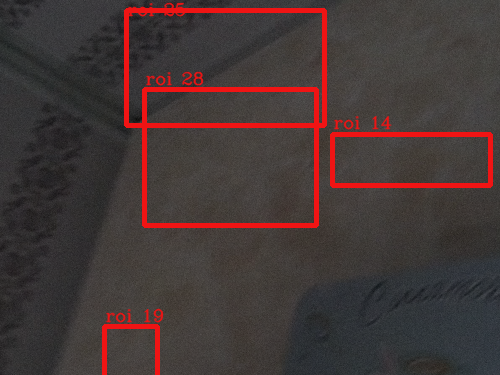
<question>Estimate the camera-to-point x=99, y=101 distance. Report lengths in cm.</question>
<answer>90.9 cm</answer>
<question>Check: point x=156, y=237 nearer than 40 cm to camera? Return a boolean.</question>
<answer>False</answer>
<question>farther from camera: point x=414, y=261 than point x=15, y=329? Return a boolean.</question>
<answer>False</answer>
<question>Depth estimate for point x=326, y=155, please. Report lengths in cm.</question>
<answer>52.4 cm</answer>
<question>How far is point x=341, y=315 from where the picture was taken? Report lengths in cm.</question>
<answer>31.6 cm</answer>
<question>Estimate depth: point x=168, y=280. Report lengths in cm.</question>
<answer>63.3 cm</answer>
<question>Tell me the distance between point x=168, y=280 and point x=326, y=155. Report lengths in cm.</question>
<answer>20.9 cm</answer>
